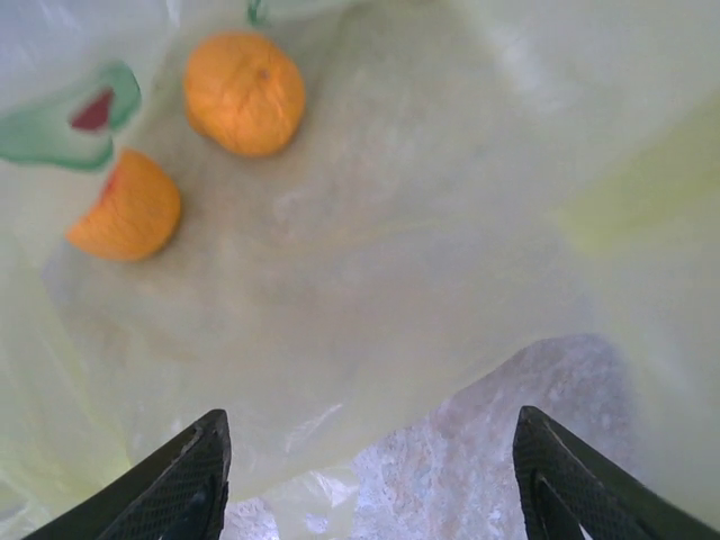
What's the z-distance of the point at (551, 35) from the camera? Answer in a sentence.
I'd estimate 10.2 inches.
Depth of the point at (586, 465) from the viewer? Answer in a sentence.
The depth is 2.6 inches.
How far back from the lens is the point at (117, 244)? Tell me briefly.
Looks like 9.5 inches.
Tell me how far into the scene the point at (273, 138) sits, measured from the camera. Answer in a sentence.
That's 10.2 inches.
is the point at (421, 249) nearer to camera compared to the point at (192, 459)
no
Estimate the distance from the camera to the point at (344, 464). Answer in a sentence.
That's 8.4 inches.
